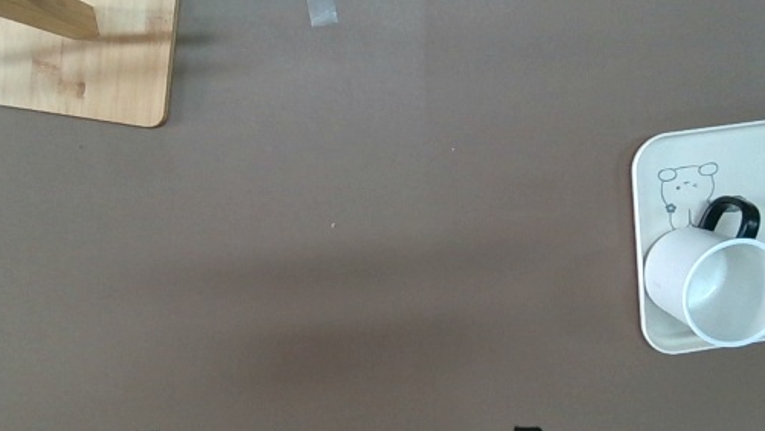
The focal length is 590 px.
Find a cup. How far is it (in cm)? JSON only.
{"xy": [726, 288], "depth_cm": 57.6}
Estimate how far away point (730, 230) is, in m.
0.576
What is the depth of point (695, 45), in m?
0.549
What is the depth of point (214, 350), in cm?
56.4
